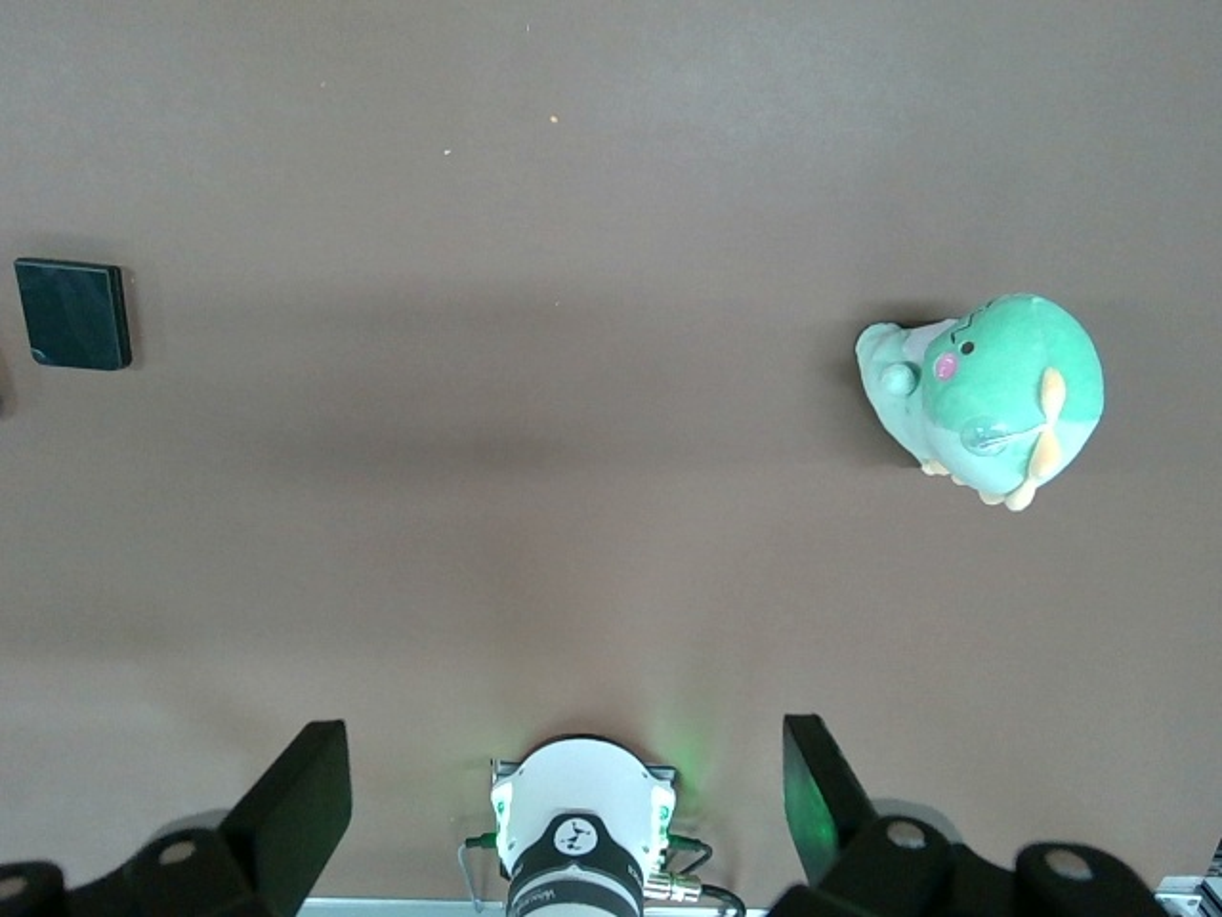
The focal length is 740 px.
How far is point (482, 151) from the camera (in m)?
0.548
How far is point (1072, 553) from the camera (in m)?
0.660
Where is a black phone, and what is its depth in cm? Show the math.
Position in the image: (73, 306)
Edges: (67, 262), (80, 366)
Apparent span = √((80 - 67)² + (366 - 262)²) = 105 px
Real span ≈ 8.2 cm
Distance from the camera = focal length · real span / apparent span = 740 · 8.2 / 105 = 57.8 cm
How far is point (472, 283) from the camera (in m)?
0.583
